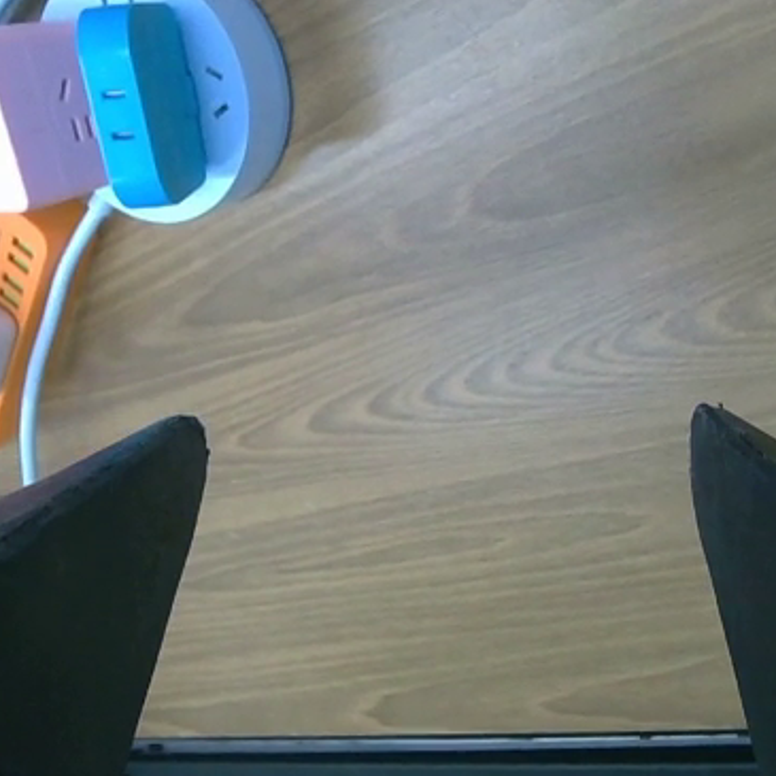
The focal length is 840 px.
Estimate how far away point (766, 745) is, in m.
0.112
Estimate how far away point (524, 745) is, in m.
0.417
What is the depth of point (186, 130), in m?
0.292
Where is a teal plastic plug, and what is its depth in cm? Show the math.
Location: (132, 49)
Edge pixels: (120, 5), (168, 206)
Apparent span = √((168 − 120)² + (206 − 5)²) = 207 px
Real span ≈ 6.2 cm
Depth = focal length × real span ÷ apparent span = 840 × 6.2 ÷ 207 = 25.2 cm
